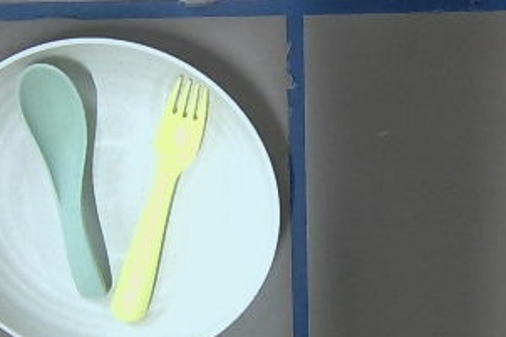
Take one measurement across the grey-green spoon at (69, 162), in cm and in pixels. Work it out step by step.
True span ≈ 13.9 cm
Endpoints: (39, 64), (108, 288)
Span in the image = √((108 - 39)² + (288 - 64)²) = 234 px
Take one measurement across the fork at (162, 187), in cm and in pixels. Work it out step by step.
True span ≈ 15.2 cm
Endpoints: (121, 318), (196, 82)
Span in the image = √((196 - 121)² + (318 - 82)²) = 248 px
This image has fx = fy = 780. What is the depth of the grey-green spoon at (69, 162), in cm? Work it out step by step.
Distance = focal length × true span / span in the image = 780 × 13.9 / 234 = 46.3 cm
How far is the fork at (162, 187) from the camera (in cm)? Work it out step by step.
Distance = focal length × true span / span in the image = 780 × 15.2 / 248 = 47.8 cm
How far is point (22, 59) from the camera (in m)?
0.440
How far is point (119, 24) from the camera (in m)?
0.437
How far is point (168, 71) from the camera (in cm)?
44.4
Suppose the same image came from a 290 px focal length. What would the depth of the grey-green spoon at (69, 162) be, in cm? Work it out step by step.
Distance = focal length × true span / span in the image = 290 × 13.9 / 234 = 17.2 cm
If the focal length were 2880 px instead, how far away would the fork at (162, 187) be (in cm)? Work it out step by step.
Distance = focal length × true span / span in the image = 2880 × 15.2 / 248 = 176.5 cm
